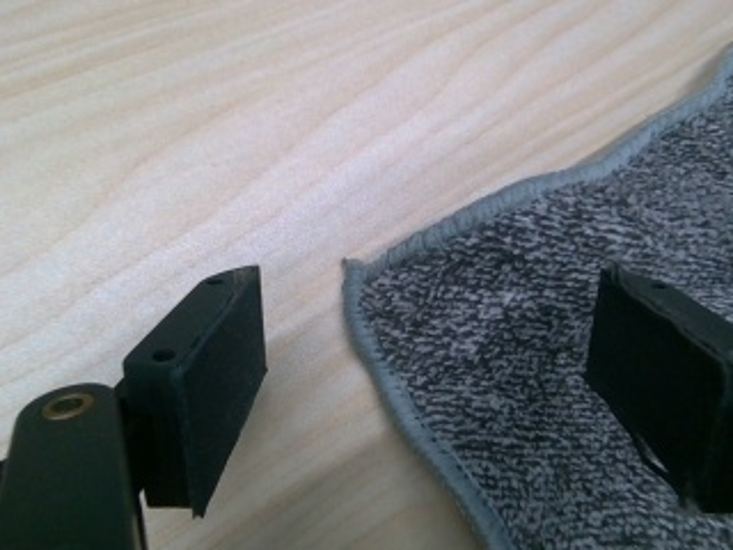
1. Find the distance between point 525,69 and the camera.
A) 5.2 cm
B) 3.0 cm
C) 15.4 cm
D) 9.0 cm
C
2. Is point 266,92 or is point 477,498 the farther one from the camera?
A) point 477,498
B) point 266,92
B
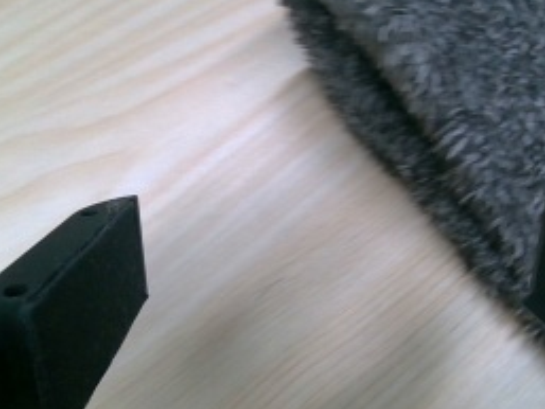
3. Find the distance between point 189,155 and the camera.
A) 14.4 cm
B) 8.3 cm
A
4. Is point 96,223 or is point 238,229 the farther one from the camera?
A) point 238,229
B) point 96,223
A
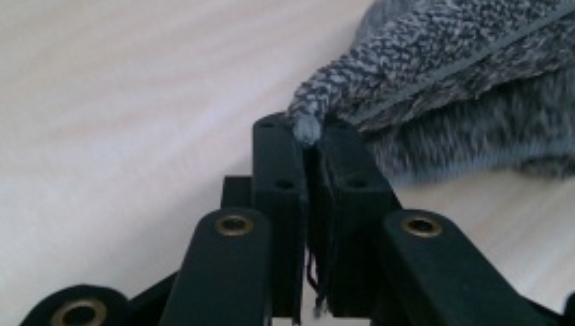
5. Find the distance between point 316,1 and the camera.
A) 13.6 cm
B) 22.0 cm
B
6. Is point 459,70 or is point 253,119 the farther one from the camera?
A) point 459,70
B) point 253,119
B
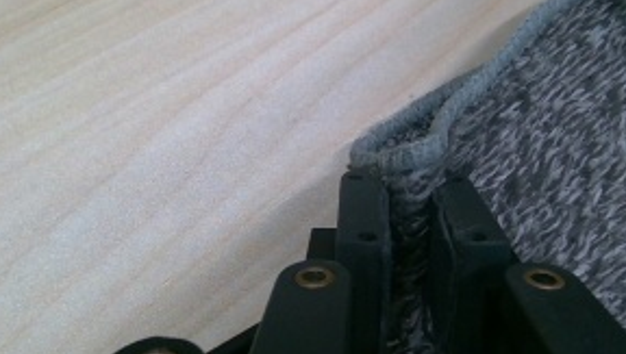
7. Find the distance between point 179,70 and the camera.
A) 6.7 cm
B) 13.4 cm
C) 53.1 cm
D) 26.7 cm
B
